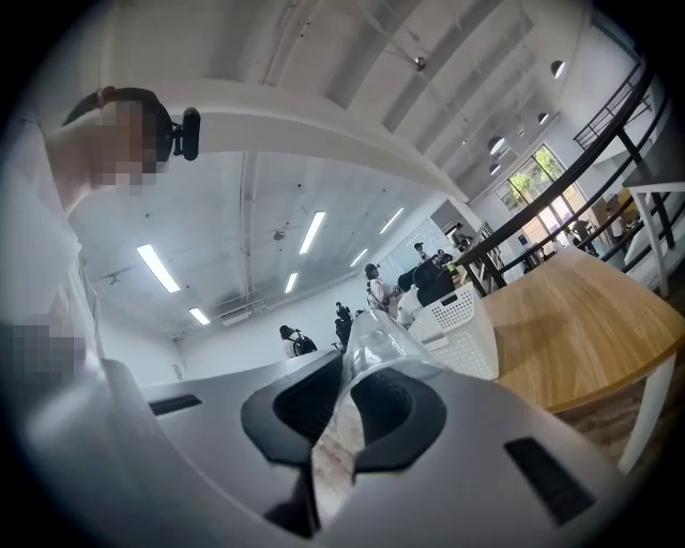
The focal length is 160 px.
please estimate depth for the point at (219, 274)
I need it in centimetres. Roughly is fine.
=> Estimated at 327 centimetres.
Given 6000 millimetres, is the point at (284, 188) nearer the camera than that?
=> Yep.
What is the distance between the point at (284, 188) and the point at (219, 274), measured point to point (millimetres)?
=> 2505 millimetres or so.
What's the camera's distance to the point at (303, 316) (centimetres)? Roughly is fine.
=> Roughly 557 centimetres.
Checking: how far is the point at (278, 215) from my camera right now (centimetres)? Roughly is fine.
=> Maybe 325 centimetres.
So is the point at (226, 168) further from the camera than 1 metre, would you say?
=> Yep.
